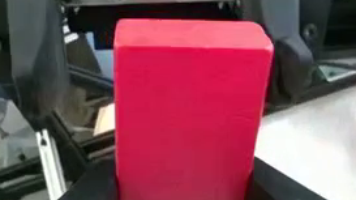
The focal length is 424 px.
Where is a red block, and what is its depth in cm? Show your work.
Location: (188, 132)
Edge pixels: (115, 141), (256, 141)
Apparent span = 256 − 115 = 141 px
Physical span ≈ 3.0 cm
Distance from the camera = focal length × physical span ÷ apparent span = 424 × 3.0 ÷ 141 = 9.0 cm
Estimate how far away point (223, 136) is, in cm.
8.9
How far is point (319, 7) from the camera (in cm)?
13.5
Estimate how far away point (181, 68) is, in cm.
8.1
